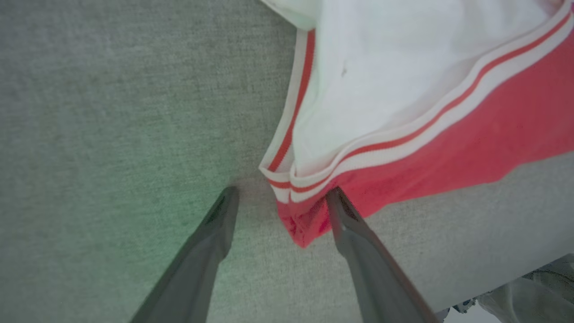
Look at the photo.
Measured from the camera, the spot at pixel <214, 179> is 10 cm away.
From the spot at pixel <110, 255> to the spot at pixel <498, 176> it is 22 cm.
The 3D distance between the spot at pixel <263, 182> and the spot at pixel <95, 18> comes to 9 cm.
